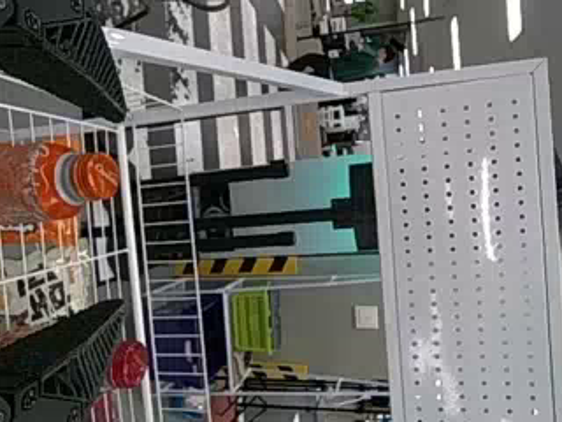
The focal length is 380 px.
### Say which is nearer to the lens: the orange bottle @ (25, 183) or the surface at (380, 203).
the orange bottle @ (25, 183)

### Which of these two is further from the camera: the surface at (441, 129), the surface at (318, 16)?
the surface at (318, 16)

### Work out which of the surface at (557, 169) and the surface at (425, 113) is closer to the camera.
the surface at (425, 113)

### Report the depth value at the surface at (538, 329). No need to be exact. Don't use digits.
forty-four centimetres

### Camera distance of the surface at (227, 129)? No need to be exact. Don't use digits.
two hundred ninety-three centimetres

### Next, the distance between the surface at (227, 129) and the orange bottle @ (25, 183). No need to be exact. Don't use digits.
two hundred seventy-two centimetres

